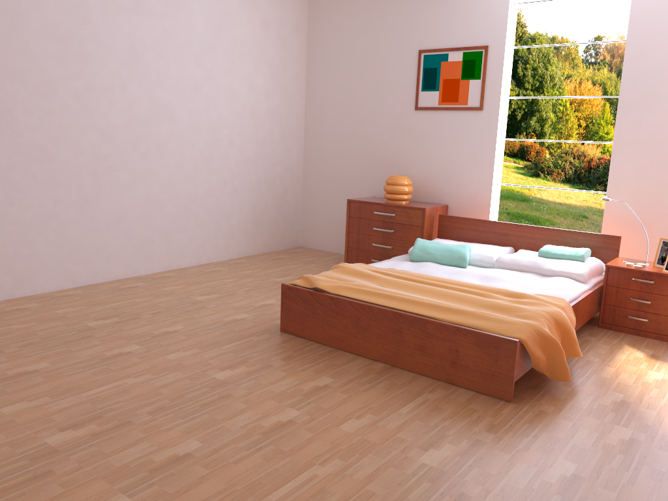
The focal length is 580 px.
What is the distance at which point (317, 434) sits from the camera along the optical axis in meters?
2.28

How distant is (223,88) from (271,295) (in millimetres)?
2002

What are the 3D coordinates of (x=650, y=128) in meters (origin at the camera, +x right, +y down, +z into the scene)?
(2.25, -0.86, 4.11)

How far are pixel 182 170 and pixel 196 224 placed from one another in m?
0.49

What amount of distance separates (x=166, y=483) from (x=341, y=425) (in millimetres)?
740

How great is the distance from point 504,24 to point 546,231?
1707 mm

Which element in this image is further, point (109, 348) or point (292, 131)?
point (292, 131)

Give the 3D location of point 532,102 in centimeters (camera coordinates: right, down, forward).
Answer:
(224, -166, 651)

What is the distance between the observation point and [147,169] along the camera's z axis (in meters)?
4.59

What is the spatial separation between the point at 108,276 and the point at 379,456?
3.05 m

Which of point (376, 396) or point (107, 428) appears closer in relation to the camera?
point (107, 428)

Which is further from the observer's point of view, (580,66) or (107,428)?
(580,66)

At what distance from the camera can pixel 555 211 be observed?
6.57m

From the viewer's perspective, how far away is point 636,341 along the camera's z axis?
3.57 m

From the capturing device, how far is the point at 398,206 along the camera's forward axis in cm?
497

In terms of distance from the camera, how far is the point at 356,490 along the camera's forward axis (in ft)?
6.31

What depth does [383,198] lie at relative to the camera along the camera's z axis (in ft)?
17.9

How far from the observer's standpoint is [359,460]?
211cm

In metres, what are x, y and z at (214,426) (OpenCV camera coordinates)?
(-0.48, 0.70, 2.31)

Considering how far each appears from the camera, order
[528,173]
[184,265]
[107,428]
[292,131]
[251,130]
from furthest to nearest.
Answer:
[528,173]
[292,131]
[251,130]
[184,265]
[107,428]

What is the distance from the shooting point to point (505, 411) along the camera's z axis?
8.35 feet

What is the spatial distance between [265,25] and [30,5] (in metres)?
2.17

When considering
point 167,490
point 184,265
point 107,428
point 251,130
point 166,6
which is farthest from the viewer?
point 251,130
